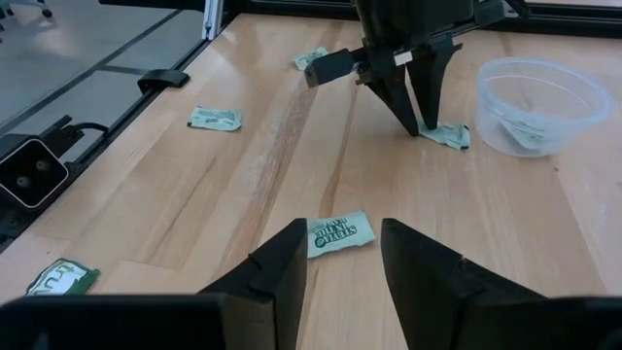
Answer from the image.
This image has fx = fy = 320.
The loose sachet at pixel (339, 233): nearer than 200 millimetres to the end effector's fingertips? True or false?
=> True
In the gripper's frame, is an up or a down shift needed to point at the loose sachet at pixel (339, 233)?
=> Down
